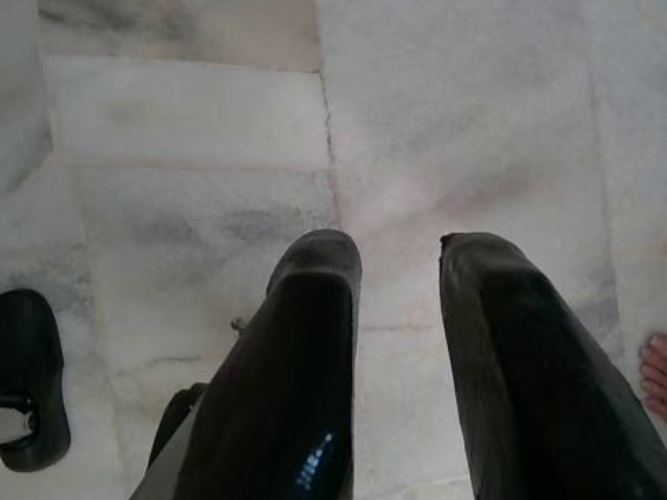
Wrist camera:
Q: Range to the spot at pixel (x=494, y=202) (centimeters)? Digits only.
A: 65.5
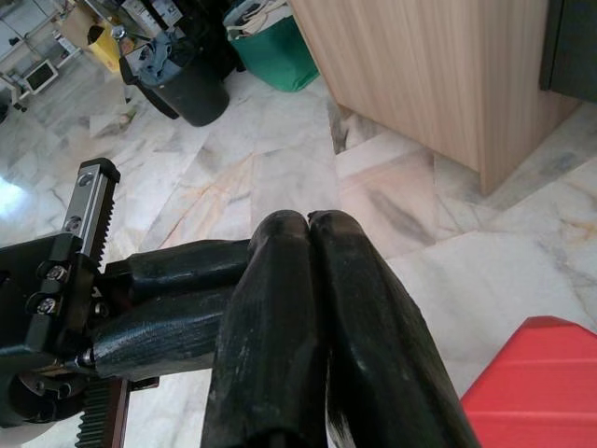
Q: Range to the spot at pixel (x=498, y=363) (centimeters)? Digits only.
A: 39.9
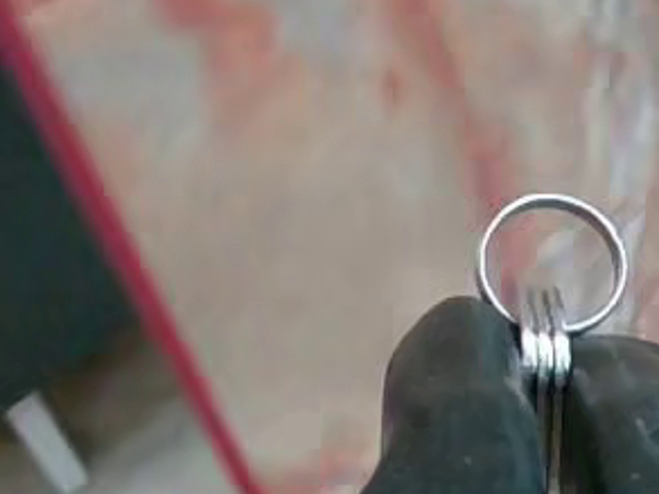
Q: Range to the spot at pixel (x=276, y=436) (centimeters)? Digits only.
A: 30.8
